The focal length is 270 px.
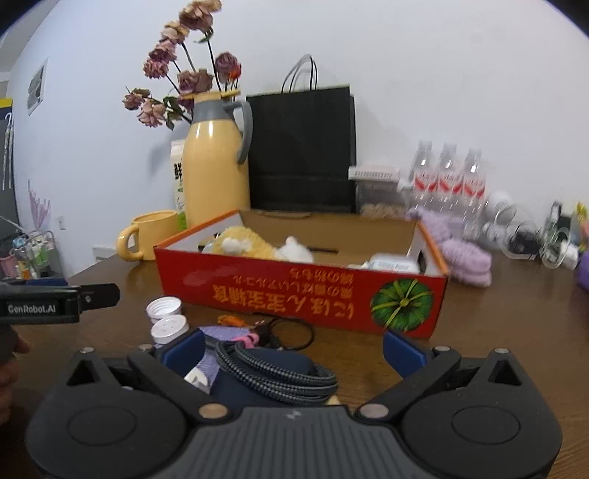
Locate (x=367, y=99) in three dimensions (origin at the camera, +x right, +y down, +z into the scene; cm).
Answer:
(17.5, -39.9, 55.2)

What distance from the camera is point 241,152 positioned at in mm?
461

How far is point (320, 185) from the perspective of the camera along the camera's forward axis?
0.56 metres

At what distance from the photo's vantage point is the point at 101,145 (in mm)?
860

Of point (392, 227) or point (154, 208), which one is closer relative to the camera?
point (392, 227)

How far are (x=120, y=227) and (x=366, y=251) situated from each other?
1.00m

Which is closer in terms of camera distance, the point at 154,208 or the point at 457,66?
the point at 457,66

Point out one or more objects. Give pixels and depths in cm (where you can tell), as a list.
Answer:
- red cardboard box [294,290]: 26.2 cm
- tabletop [497,331]: 24.1 cm
- yellow plush toy [246,241]: 28.9 cm
- coiled braided cable [280,371]

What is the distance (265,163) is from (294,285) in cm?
42.0

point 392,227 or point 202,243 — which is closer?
point 202,243

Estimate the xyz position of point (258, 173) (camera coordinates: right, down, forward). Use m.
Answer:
(-0.082, -0.213, 0.602)

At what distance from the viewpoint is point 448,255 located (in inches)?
14.38

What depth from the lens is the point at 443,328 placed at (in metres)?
0.26

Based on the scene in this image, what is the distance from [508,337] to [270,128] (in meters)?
0.59

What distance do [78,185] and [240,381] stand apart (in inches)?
55.60

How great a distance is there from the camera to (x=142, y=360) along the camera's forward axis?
7.5 centimetres

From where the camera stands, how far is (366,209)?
21.15 inches

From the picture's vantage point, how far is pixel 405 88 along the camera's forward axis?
1.676ft
